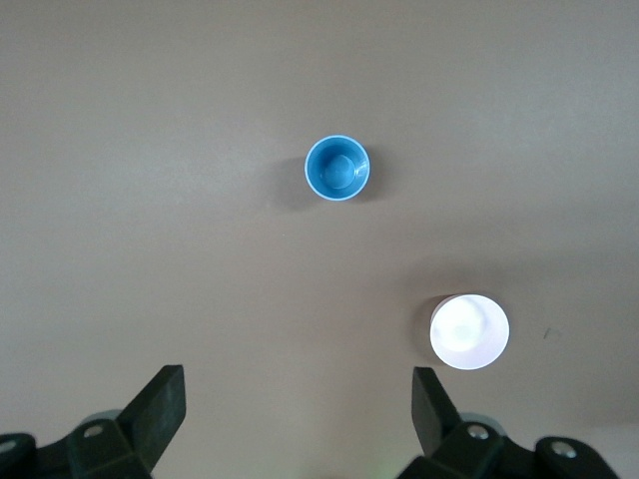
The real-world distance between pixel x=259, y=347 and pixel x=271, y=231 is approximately 0.197 metres.
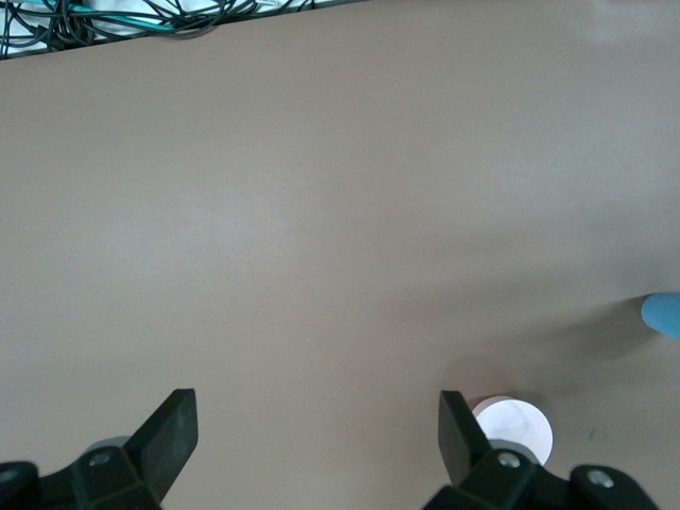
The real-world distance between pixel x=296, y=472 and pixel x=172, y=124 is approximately 0.555 metres.
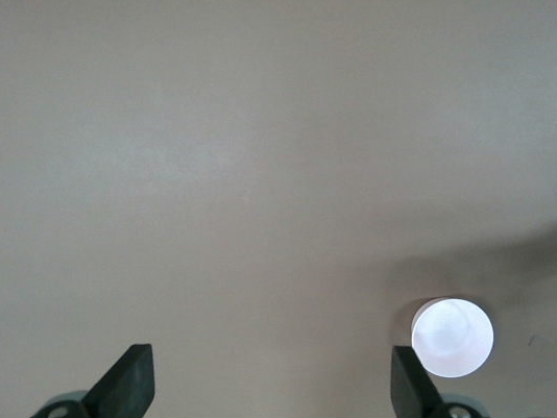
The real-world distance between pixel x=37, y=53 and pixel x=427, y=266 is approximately 0.669 metres.
